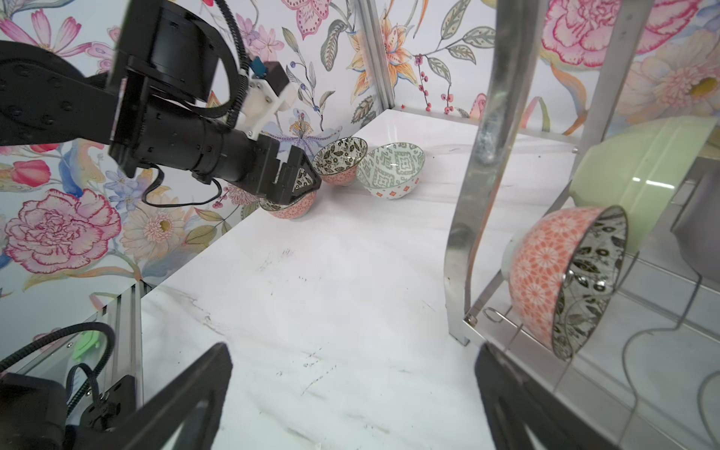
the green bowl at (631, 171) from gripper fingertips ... 26.4 cm.
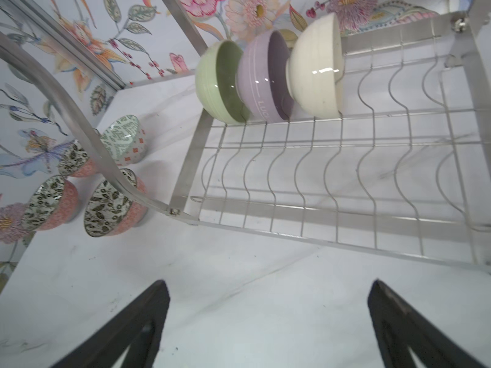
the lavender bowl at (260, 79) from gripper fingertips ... 21.9 cm.
